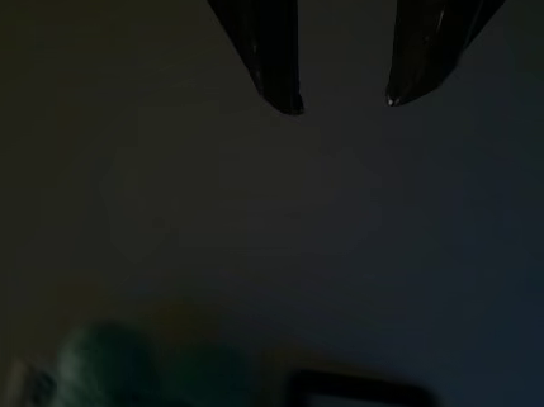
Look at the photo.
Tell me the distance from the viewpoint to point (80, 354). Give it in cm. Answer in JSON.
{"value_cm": 19.7}

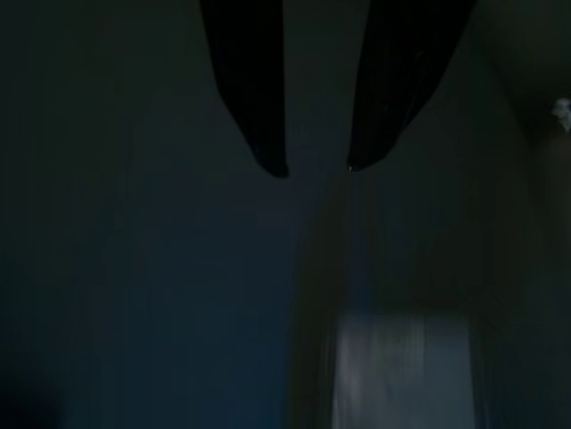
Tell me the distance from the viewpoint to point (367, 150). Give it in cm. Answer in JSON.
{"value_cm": 9.2}

